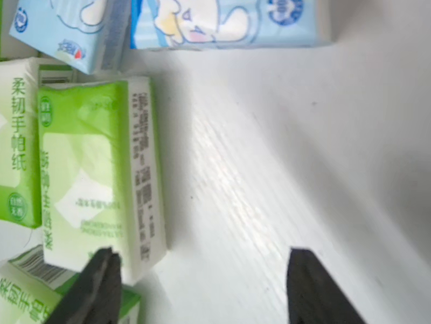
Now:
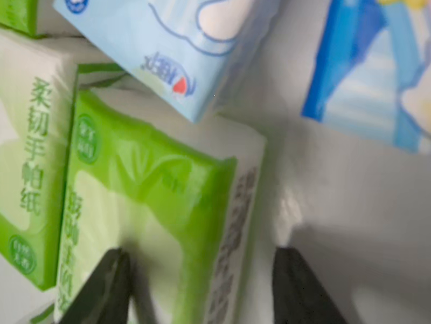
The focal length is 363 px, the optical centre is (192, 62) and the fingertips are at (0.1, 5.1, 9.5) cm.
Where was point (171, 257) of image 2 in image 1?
[103, 148]
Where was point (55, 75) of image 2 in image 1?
[26, 72]
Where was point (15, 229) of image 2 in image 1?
[11, 188]
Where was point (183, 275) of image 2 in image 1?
[110, 152]
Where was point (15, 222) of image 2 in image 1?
[10, 183]
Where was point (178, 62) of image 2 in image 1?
[75, 41]
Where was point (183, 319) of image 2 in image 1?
[116, 181]
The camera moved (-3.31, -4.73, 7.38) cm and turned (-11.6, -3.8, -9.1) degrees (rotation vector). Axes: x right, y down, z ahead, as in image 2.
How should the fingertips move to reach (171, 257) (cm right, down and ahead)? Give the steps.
Match in image 1: (103, 148)
Lens distortion: small
Without the rotation = (103, 148) rotated by (11.6, 3.8, 9.1) degrees = (124, 60)
Shift in y = 60 - 257 = -197 px
Pixels from centre = 60 - 62 = -2 px
Depth = (focal length * move down - pixels from centre * move ahead) / shift = (363 * (-4.73) - (-2) * 7.38) / (-197) = (-1716.99 - (-14.76)) / (-197) = -1702.23 / (-197) = 8.6 cm
Right of the camera ~ -0.5 cm
Down from the camera ~ 4.3 cm
Offset = (right, down, depth) - fingertips = (-0.5, 4.3, 8.6) - (0.1, 5.1, 9.5) = (-0.6, -0.8, -0.9) cm
Between the fingers? maybe
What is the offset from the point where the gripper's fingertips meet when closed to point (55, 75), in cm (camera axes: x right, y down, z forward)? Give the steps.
Match in image 1: (26, 72)
Lens distortion: small
Without the rotation = (26, 72) rotated by (11.6, 3.8, 9.1) degrees = (57, -26)
Shift in y = -26 - 75 = -101 px
Pixels from centre = -26 - 62 = -88 px
Depth = (focal length * move down - pixels from centre * move ahead) / shift = (363 * (-4.73) - (-88) * 7.38) / (-101) = (-1716.99 - (-649.44)) / (-101) = -1067.55 / (-101) = 10.6 cm
Right of the camera = (x - centre x) * depth / focal length = (55 - 192) * 10.6 / 363 = -4.0 cm
Down from the camera = (y - centre y) * depth / focal length = (75 - 62) * 10.6 / 363 = 0.4 cm
Offset = (right, down, depth) - fingertips = (-4.0, 0.4, 10.6) - (0.1, 5.1, 9.5) = (-4.1, -4.7, 1.1) cm
Between the fingers? no
